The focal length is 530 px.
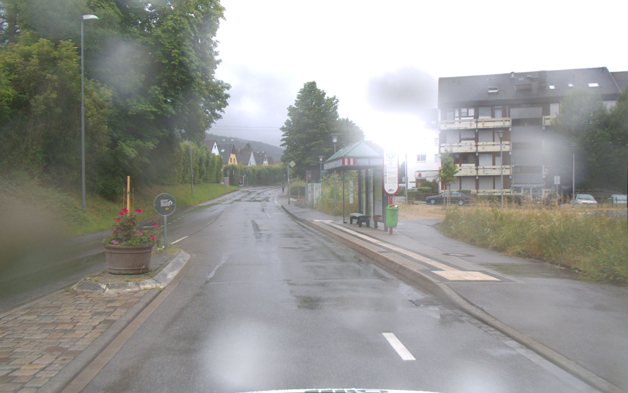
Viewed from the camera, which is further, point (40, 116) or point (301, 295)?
point (40, 116)

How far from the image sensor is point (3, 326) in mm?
5901

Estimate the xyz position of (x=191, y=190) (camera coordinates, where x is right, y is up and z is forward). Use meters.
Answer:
(-13.74, 0.26, 56.68)

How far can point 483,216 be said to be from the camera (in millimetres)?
16100

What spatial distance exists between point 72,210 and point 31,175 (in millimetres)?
2700

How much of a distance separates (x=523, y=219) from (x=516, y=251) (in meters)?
0.77

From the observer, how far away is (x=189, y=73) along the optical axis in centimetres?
3164

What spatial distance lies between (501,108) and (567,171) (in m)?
12.6

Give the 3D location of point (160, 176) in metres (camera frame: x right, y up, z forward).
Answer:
(-11.90, 1.23, 39.63)

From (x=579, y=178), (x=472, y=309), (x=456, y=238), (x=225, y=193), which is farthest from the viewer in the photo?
(x=225, y=193)

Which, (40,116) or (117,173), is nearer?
(40,116)

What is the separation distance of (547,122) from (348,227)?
49408 mm

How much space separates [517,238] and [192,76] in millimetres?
24202

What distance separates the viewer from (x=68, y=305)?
6.98 meters

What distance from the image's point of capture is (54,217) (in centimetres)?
1925

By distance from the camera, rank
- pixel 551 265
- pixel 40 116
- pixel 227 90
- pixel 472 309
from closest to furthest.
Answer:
pixel 472 309 < pixel 551 265 < pixel 40 116 < pixel 227 90

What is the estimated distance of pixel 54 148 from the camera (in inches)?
908

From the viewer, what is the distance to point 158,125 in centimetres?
3246

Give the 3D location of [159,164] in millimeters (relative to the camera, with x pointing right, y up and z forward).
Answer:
(-10698, 1834, 35320)

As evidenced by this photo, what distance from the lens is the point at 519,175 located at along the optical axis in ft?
206

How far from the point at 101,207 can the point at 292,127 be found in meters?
45.7

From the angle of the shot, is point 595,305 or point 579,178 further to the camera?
point 579,178

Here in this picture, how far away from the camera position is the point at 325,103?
225ft
